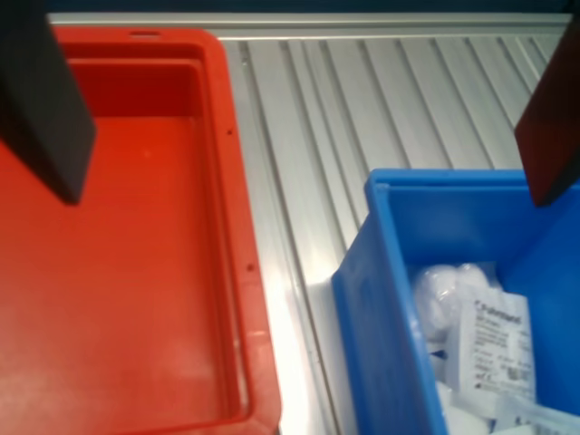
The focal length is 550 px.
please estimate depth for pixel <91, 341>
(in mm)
365 millimetres
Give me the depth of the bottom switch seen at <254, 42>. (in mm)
no bottom switch in this image
